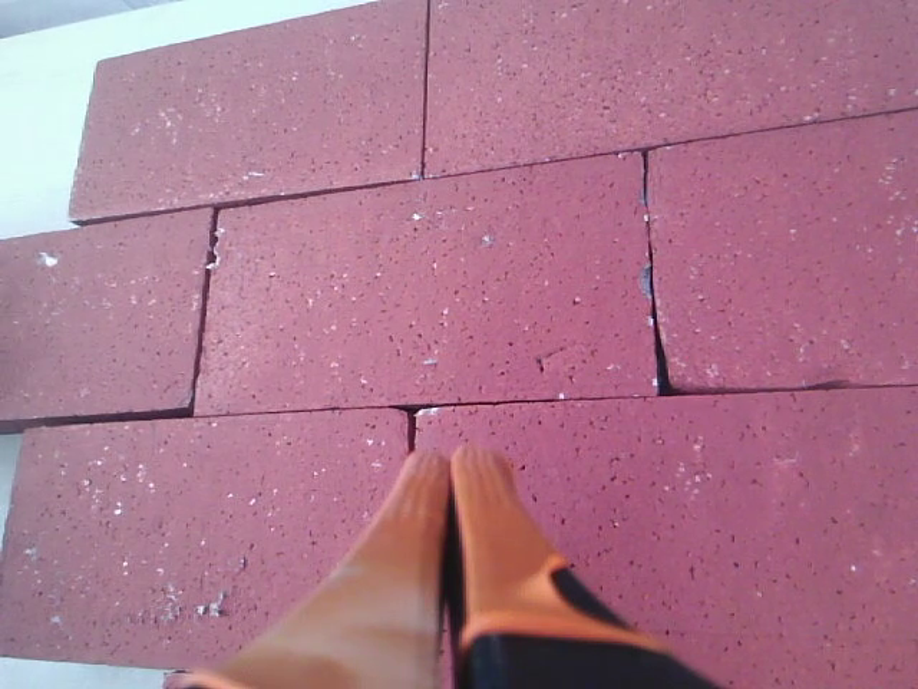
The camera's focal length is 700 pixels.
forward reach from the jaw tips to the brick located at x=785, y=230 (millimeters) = 197
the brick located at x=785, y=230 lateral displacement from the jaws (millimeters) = 144 right
